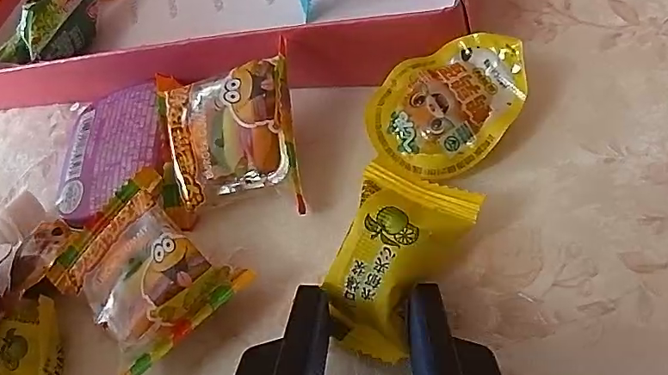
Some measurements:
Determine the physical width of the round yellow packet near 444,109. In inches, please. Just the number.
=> 1.8
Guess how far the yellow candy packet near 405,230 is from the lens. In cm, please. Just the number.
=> 11.5
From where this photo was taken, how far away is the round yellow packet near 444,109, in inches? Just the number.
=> 5.6
